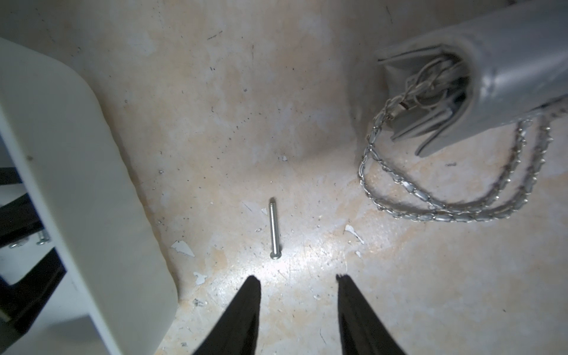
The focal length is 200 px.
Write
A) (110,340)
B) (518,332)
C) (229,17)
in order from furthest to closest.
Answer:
1. (518,332)
2. (229,17)
3. (110,340)

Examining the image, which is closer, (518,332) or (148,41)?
(148,41)

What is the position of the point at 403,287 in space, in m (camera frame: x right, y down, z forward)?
(0.097, 0.087, 0.166)

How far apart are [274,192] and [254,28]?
0.370 ft

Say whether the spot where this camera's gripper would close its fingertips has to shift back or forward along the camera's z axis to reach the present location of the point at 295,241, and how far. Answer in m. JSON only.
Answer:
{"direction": "forward", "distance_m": 0.069}

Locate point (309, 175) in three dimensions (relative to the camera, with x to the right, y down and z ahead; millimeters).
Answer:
(17, 0, 156)

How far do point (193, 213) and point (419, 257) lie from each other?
0.616 feet

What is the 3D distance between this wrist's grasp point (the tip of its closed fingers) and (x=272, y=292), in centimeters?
8.9

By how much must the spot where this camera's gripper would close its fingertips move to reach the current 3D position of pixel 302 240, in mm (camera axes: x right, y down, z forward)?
(12, -1, 68)

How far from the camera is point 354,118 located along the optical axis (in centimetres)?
14.8

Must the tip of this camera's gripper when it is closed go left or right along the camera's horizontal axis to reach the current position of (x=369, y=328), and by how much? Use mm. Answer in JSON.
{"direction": "right", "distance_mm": 25}

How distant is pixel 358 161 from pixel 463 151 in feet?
0.254

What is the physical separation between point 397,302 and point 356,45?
193 millimetres

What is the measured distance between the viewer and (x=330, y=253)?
0.539 feet

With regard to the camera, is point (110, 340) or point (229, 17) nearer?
point (110, 340)

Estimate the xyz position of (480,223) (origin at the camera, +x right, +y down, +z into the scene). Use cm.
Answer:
(15.1, 3.6, 15.5)

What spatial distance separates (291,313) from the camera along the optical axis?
17.4 cm

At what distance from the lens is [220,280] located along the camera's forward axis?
0.172m

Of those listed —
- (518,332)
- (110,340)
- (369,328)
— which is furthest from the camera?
(518,332)

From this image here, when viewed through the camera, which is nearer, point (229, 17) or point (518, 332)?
point (229, 17)

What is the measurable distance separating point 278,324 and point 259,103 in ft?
0.581

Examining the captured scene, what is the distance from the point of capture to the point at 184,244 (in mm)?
169

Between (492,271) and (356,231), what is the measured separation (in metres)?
0.114

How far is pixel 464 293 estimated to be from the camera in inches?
6.46

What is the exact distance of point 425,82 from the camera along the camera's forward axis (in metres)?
0.088

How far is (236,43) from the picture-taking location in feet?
0.474

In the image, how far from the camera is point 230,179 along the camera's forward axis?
0.159m
